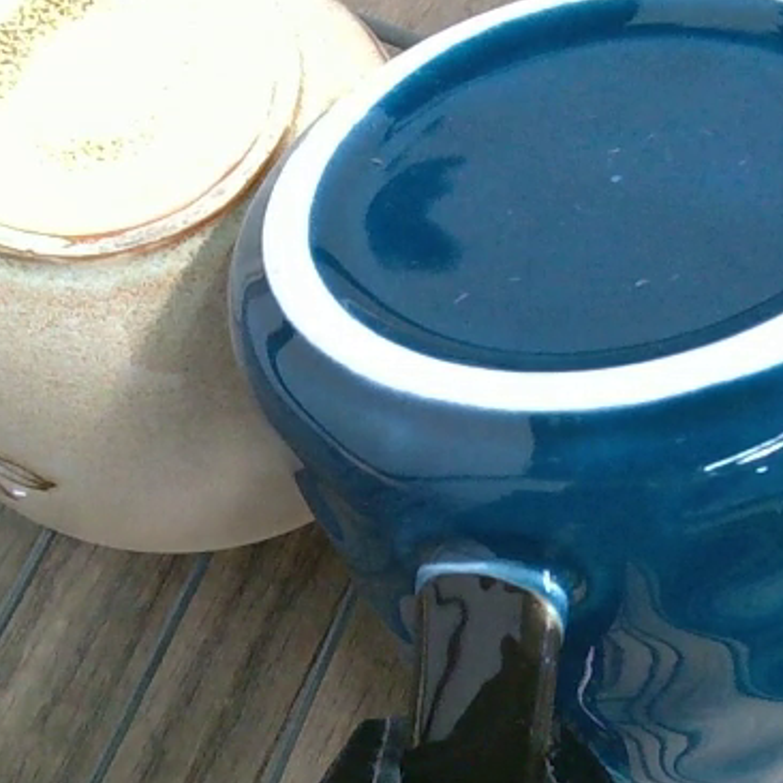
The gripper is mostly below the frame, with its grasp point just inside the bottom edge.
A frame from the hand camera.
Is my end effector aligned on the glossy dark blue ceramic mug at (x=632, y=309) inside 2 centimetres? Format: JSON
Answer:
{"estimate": false}
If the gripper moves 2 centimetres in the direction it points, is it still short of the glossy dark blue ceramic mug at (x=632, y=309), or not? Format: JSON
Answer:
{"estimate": false}
